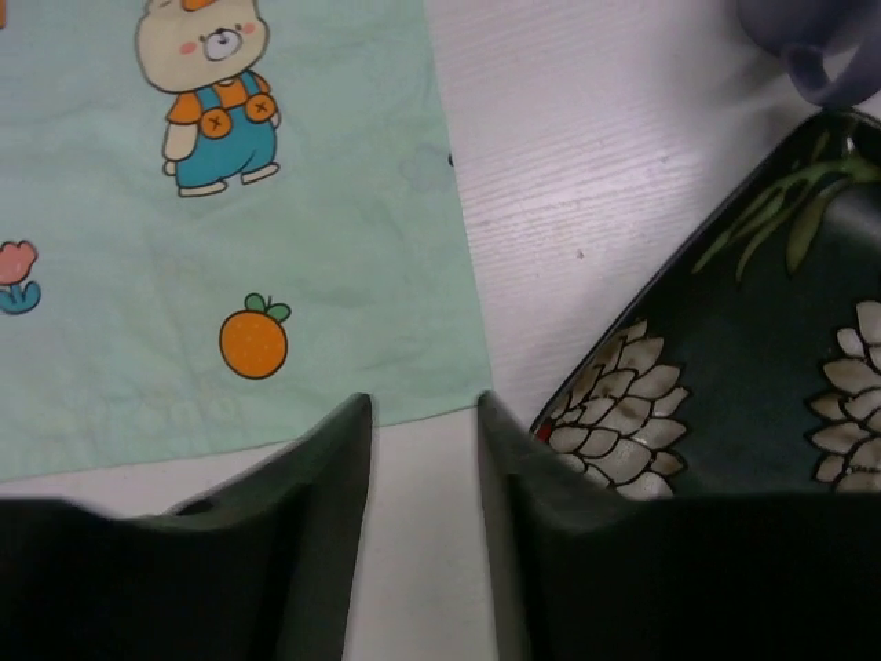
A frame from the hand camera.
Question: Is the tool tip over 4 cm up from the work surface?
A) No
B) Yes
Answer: B

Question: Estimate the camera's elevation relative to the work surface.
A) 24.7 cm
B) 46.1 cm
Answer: A

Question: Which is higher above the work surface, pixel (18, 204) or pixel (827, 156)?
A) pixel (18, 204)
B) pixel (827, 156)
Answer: B

